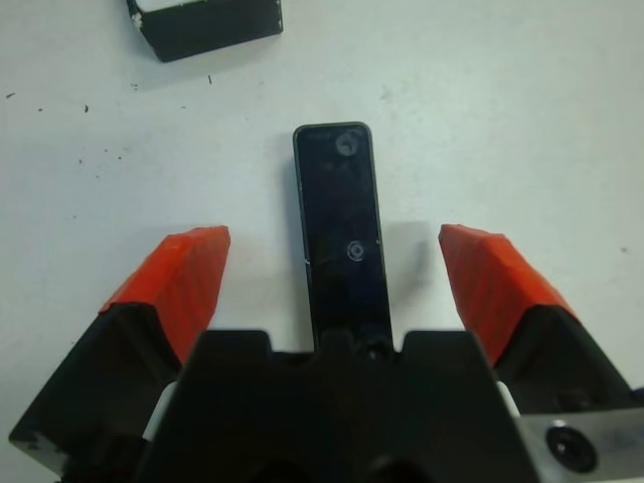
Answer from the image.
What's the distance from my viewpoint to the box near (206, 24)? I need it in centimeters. Roughly 10.4 centimeters from the viewpoint.
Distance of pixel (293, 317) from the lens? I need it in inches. It's about 4.8 inches away.
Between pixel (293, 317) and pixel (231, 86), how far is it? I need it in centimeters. 9.5 centimeters or so.
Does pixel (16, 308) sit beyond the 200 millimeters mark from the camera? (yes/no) No.
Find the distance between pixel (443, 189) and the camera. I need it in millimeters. Roughly 125 millimeters.
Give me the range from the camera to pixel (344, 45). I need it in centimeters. 12.1 centimeters.
